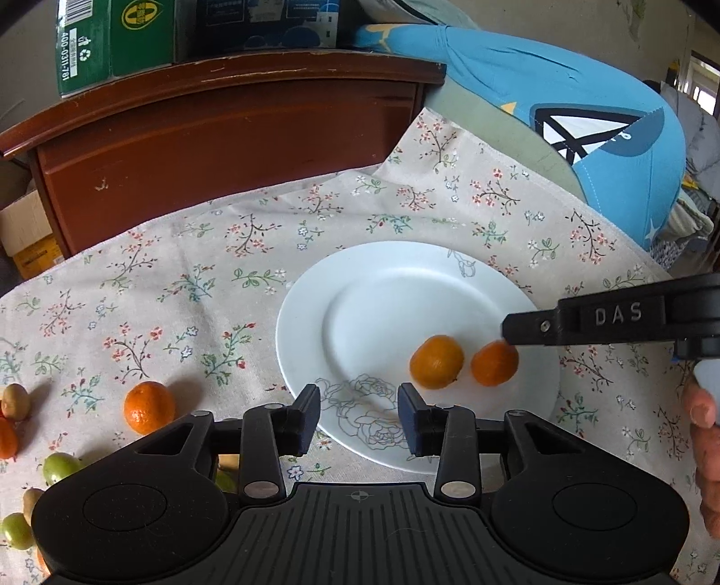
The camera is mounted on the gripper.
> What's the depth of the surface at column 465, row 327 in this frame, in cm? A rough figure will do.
25 cm.
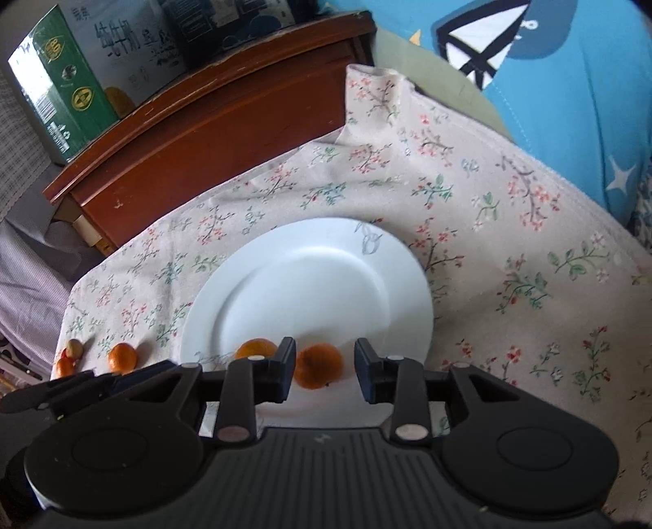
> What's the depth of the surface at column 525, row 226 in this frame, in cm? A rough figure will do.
17 cm.
